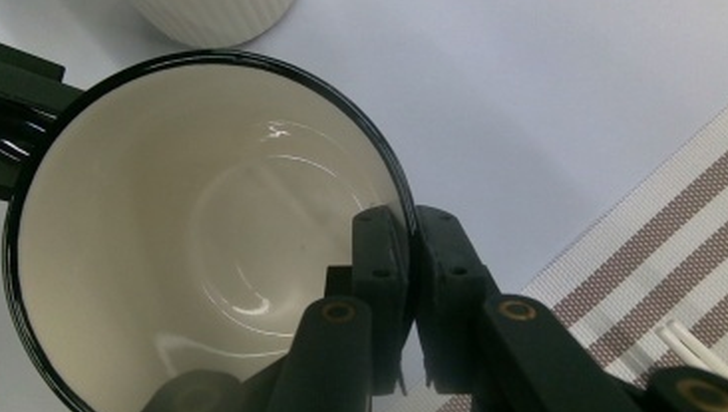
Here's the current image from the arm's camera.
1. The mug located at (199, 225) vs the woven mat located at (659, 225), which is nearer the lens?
The mug.
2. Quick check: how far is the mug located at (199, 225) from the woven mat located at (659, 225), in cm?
19.7 cm.
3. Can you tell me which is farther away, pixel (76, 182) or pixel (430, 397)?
Pixel (430, 397).
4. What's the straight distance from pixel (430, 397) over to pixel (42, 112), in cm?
17.8 cm.
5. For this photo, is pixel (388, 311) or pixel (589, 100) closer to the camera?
Pixel (388, 311).
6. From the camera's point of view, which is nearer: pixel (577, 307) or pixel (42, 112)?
Pixel (42, 112).
